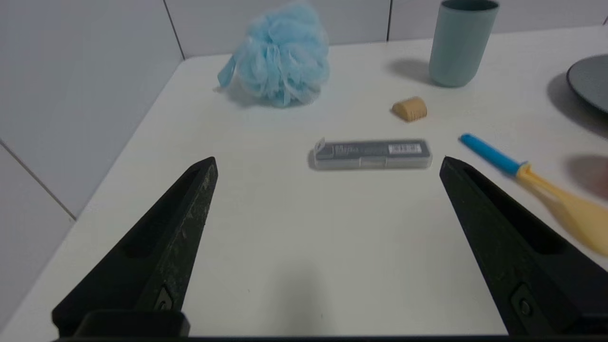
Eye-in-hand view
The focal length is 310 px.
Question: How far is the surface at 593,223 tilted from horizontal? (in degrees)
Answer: approx. 9 deg

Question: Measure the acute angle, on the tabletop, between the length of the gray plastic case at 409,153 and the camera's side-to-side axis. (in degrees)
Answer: approx. 3 deg

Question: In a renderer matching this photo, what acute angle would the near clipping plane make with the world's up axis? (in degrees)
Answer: approx. 44 deg

